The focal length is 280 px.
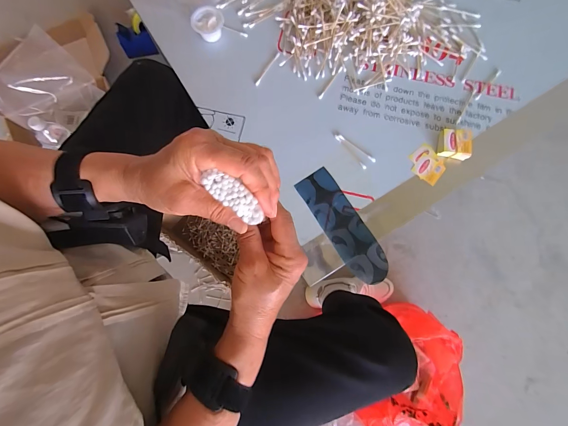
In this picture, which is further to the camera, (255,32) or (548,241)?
(548,241)

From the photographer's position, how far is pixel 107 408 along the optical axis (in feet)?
0.62

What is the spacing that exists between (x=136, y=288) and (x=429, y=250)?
2.812 feet

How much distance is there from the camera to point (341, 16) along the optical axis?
1.550 ft

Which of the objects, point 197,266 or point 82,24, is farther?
point 82,24

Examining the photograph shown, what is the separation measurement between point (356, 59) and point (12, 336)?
546 mm

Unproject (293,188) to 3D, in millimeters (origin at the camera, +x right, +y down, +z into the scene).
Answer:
(15, -40, 449)

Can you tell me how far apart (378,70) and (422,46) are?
0.09m

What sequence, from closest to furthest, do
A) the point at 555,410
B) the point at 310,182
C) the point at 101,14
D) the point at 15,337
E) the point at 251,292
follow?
the point at 15,337, the point at 251,292, the point at 310,182, the point at 555,410, the point at 101,14

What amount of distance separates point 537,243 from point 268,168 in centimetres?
106.3

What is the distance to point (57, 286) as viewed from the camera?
0.20m

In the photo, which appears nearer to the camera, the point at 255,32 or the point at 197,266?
the point at 255,32

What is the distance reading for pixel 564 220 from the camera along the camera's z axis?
90.7 centimetres

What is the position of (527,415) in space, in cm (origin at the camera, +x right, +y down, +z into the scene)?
(70.2, 58.4, 81.3)

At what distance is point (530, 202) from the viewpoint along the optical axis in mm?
914

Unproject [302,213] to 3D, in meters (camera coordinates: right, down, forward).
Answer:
(0.030, 0.001, 0.441)

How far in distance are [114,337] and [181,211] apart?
138 millimetres

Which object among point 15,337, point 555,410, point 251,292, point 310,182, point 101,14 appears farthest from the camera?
point 101,14

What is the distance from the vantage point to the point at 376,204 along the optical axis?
44.4cm

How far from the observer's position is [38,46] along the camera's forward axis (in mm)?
841

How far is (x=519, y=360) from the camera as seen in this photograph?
2.761ft

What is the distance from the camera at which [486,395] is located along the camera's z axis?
804mm

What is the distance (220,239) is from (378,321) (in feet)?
1.69
